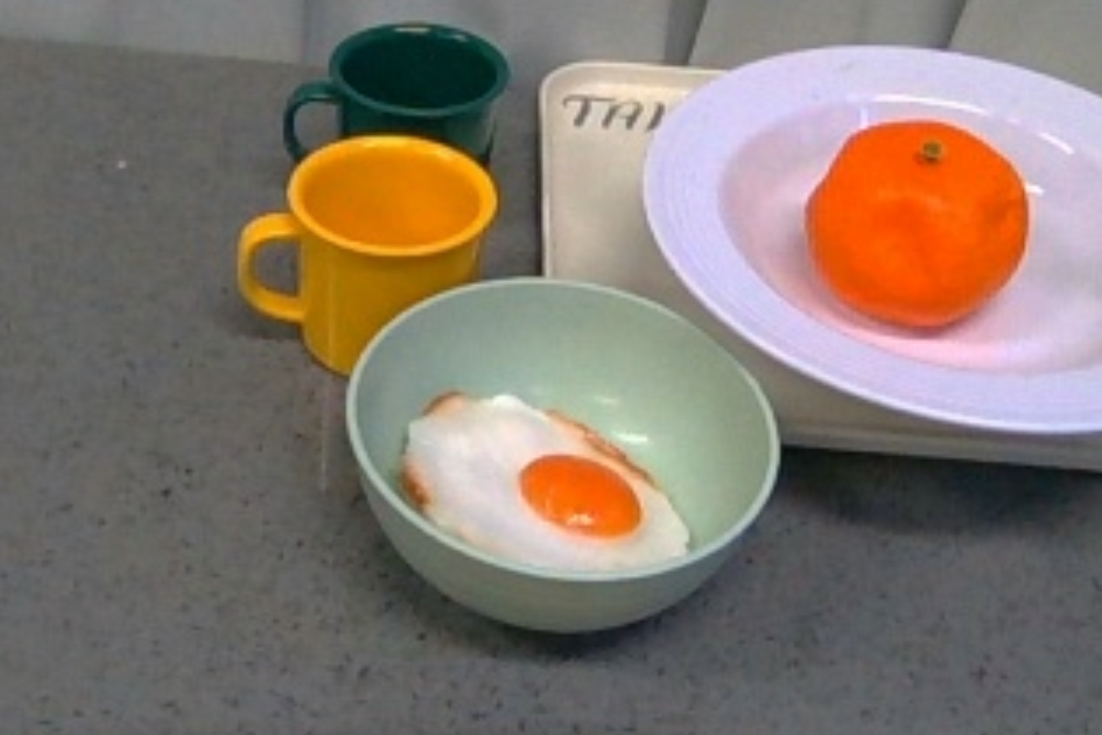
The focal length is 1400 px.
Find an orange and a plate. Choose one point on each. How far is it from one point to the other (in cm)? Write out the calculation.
Orange: at (918, 218), depth ≈ 46.6 cm
Plate: at (1082, 348), depth ≈ 45.5 cm
Offset across the image ≈ 6.6 cm
Depth offset = 46.6 - 45.5 = 1.1 cm
Total distance = √(offset across the image² + depth offset²) = √(6.6² + 1.1²) = 6.7 cm
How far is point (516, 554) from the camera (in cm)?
42.7
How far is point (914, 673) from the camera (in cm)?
43.5
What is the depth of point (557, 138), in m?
0.690
